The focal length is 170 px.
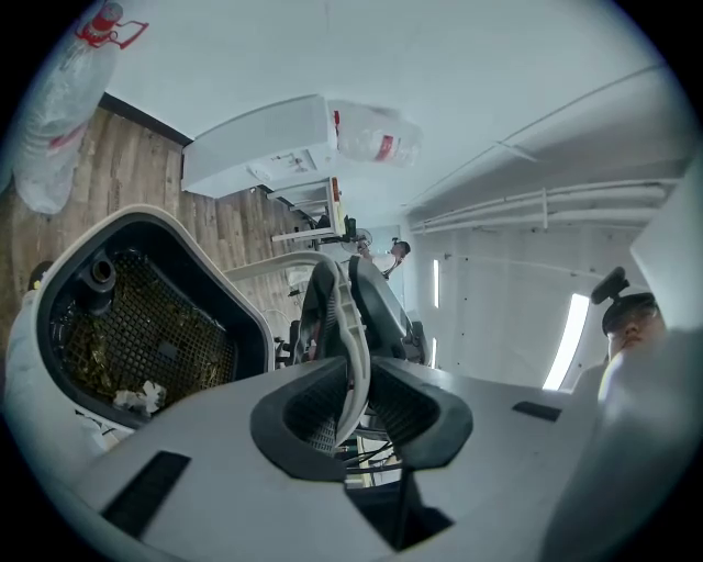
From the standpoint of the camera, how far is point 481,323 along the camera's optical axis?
2.917 m

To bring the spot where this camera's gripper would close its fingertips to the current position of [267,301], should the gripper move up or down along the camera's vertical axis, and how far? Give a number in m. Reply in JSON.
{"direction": "down", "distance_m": 0.135}

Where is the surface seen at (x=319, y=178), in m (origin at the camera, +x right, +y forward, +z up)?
(-0.331, 1.426, 0.993)

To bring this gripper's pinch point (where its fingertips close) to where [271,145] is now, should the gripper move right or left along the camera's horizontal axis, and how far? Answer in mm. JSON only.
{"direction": "left", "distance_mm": 348}

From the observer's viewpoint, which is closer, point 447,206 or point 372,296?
point 372,296

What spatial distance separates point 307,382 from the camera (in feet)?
0.247

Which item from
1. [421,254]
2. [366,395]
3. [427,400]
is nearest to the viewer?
[427,400]

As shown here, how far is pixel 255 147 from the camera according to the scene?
20.95 inches

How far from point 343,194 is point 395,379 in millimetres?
2356

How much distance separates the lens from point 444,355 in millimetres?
4223

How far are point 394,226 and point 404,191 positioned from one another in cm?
200.8

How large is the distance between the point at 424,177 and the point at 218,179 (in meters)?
1.924

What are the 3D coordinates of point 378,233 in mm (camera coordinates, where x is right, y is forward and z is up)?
(650, 4206, 1263)

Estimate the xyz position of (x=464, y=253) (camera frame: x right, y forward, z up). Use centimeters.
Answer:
(240.0, 319.1, 62.0)

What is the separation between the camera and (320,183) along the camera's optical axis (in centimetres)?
148.3

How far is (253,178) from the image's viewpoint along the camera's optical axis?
70.9 centimetres

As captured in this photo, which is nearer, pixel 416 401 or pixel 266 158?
pixel 416 401

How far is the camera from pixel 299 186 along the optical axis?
4.866 ft

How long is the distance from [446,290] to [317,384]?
14.156 feet

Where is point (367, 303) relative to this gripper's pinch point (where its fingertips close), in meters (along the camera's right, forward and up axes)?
(0.002, 0.003, 0.038)

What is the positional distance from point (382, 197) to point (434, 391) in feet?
8.992

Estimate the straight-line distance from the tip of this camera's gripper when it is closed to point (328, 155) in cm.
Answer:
83.4

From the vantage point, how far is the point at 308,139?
1.759 ft

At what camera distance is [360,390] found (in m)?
0.096

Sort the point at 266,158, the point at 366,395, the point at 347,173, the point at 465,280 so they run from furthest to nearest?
1. the point at 465,280
2. the point at 347,173
3. the point at 266,158
4. the point at 366,395

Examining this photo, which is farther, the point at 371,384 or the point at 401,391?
the point at 371,384

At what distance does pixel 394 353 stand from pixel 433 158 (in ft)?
5.556
